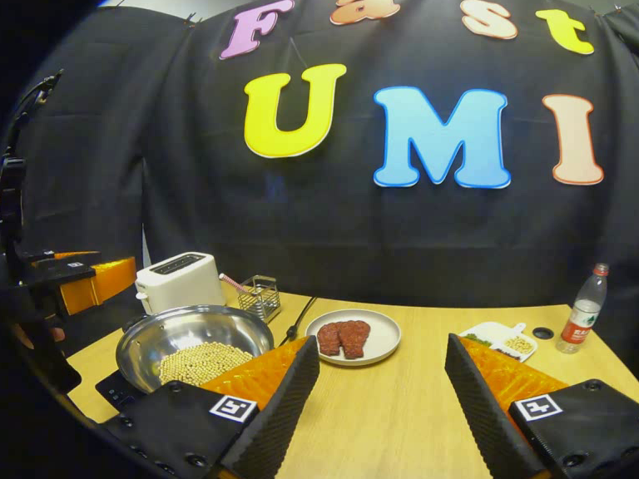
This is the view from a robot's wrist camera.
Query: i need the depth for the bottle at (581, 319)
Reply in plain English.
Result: 29.2 cm or so.
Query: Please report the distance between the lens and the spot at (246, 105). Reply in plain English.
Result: Somewhere near 74.1 cm.
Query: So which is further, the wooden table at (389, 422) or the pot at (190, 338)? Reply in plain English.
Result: The pot, by depth.
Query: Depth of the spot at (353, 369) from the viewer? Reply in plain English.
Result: The depth is 45.2 cm.
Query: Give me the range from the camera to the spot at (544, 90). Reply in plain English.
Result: It's roughly 42.4 cm from the lens.
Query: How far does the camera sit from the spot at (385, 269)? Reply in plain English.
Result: 70.8 cm.
